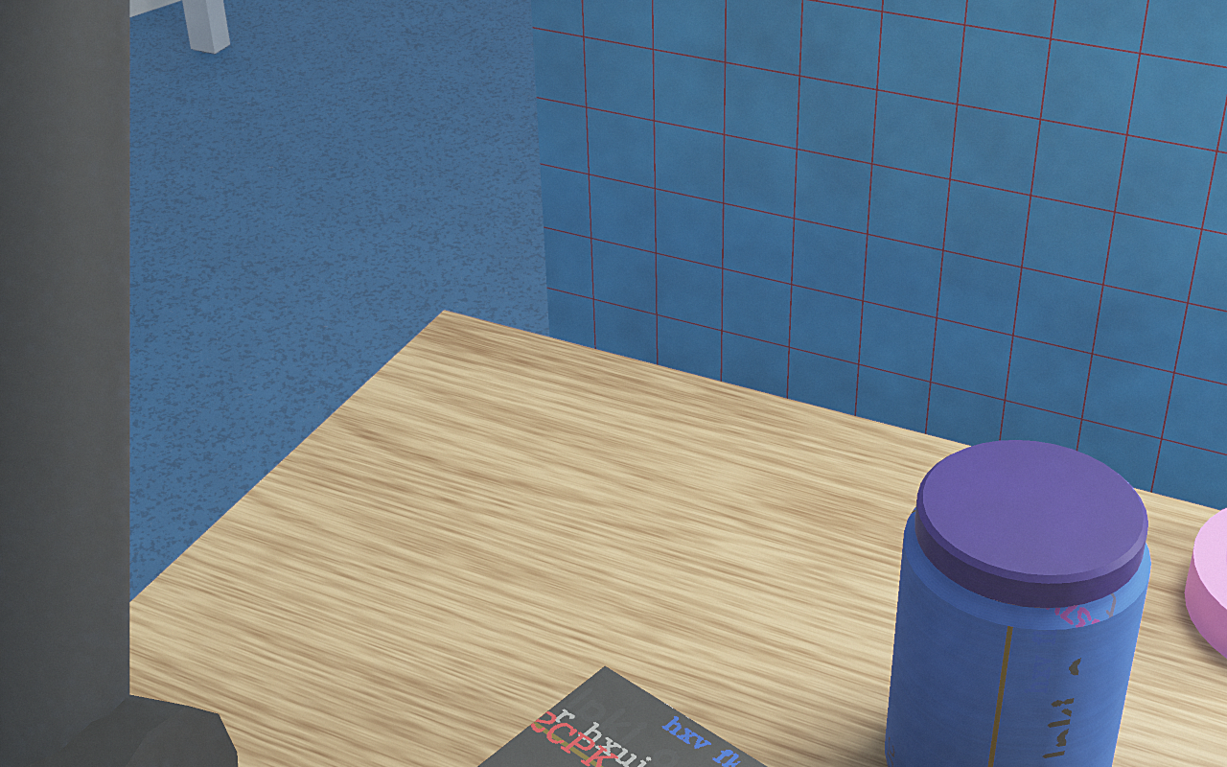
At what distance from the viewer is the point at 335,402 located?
2260mm

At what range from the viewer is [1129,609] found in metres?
0.604

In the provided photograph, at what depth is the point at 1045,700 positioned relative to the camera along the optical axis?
24.13 inches

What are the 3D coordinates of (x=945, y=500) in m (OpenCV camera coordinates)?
(0.120, 0.042, 0.621)

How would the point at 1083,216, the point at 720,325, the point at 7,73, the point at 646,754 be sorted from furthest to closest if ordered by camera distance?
the point at 720,325 > the point at 1083,216 > the point at 646,754 > the point at 7,73

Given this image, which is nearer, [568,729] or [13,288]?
[13,288]

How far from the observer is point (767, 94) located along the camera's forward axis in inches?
38.59

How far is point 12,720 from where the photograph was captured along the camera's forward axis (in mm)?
435

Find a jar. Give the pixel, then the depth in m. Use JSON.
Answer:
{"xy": [1016, 611], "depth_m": 0.596}

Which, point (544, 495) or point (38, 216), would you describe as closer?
point (38, 216)

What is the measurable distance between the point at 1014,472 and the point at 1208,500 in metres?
0.405

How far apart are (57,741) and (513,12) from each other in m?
2.989

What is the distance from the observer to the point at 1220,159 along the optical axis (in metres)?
0.879

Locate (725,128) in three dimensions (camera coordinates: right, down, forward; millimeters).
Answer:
(65, -148, 1005)

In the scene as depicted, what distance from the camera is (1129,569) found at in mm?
599

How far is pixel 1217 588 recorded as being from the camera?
2.439ft

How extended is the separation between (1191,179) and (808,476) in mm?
255

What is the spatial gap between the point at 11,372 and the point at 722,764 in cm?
29.7
